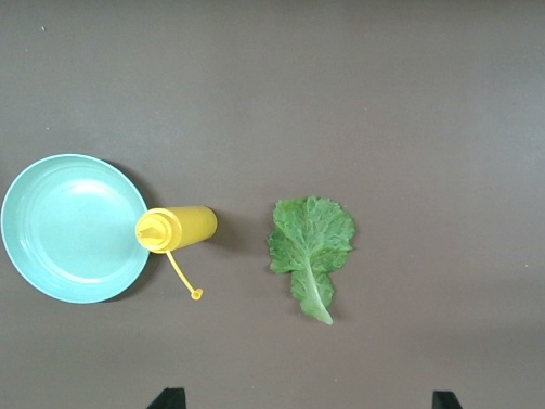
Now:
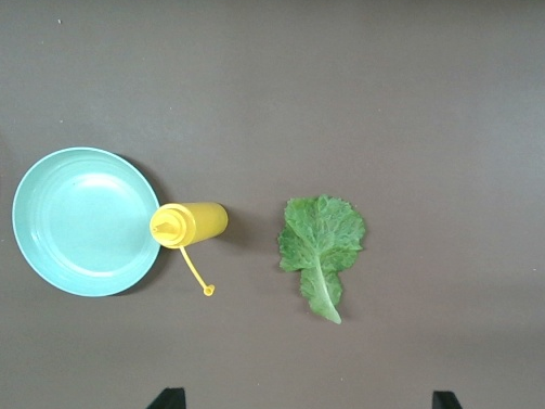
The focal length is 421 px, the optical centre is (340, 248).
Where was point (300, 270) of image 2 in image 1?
[291, 272]
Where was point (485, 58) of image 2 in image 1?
[471, 54]
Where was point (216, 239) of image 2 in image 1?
[205, 242]
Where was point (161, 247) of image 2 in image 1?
[150, 253]
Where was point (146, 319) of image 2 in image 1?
[138, 324]
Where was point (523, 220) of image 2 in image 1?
[514, 216]
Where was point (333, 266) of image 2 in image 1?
[323, 267]
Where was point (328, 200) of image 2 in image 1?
[317, 200]
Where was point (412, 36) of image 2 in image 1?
[396, 34]
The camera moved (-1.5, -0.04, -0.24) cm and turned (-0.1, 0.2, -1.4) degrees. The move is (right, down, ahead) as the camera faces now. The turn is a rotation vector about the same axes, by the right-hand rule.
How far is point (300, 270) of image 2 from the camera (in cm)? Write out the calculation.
In image 1: (291, 272)
Lens distortion: small
Corrected for the turn = (291, 272) rotated by (0.1, -0.2, 1.4) degrees = (289, 270)
Disparity in x = 289 - 300 = -11 px
Pixels from centre = 289 - 340 = -51 px
Depth = (focal length × move right - pixels from centre × move ahead) / disparity = (421 × (-1.5) - (-51) × (-0.24)) / (-11) = (-631.5 - 12.24) / (-11) = -643.74 / (-11) = 58.5 cm
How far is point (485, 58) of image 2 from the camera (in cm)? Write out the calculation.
In image 1: (471, 54)
Lens distortion: small
Corrected for the turn = (471, 54) rotated by (0.1, -0.2, 1.4) degrees = (474, 57)
Disparity in x = 474 - 485 = -11 px
Pixels from centre = 474 - 340 = 134 px
Depth = (focal length × move right - pixels from centre × move ahead) / disparity = (421 × (-1.5) - 134 × (-0.24)) / (-11) = (-631.5 - (-32.16)) / (-11) = -599.34 / (-11) = 54.5 cm
